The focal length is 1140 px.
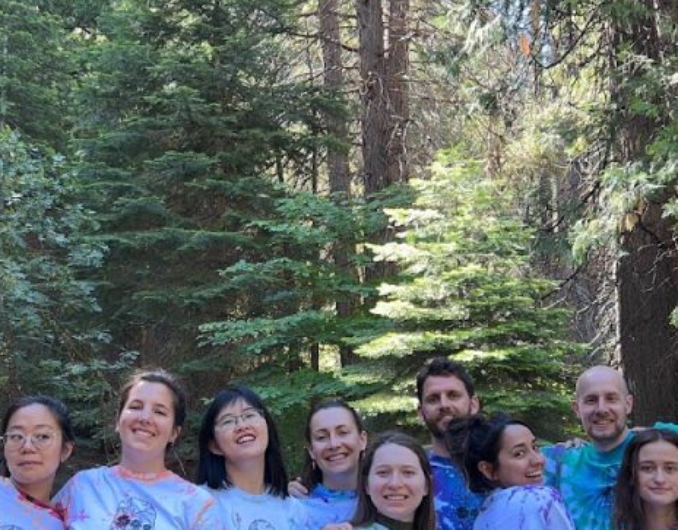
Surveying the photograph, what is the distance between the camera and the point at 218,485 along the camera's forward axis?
3.65 metres

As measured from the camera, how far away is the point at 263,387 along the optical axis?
1161cm

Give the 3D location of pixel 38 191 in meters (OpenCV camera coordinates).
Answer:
(-3.30, -0.79, 12.58)

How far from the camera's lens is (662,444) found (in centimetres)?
362

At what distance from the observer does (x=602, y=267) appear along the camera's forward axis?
1027 centimetres

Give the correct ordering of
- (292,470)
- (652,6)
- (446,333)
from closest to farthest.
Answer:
(652,6), (446,333), (292,470)

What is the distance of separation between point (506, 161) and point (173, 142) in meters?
4.27

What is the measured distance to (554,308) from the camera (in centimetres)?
1018

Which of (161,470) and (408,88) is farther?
(408,88)

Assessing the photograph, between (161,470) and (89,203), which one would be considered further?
(89,203)

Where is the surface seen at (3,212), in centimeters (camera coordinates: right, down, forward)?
(-362, -56, 1233)

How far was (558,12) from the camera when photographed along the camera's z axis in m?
8.23

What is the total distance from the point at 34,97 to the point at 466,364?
841 centimetres

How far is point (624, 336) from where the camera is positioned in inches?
306

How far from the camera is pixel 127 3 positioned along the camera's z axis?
15396mm

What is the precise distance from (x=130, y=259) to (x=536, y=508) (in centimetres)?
1105

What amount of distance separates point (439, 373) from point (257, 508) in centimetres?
91

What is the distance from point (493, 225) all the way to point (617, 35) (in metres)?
2.47

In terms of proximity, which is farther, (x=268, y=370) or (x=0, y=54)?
(x=0, y=54)

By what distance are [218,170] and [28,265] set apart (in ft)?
9.34

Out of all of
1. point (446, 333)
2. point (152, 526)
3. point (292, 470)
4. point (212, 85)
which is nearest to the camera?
point (152, 526)

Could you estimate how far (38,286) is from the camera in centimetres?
1262

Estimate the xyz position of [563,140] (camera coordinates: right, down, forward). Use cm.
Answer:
(162, -89, 838)
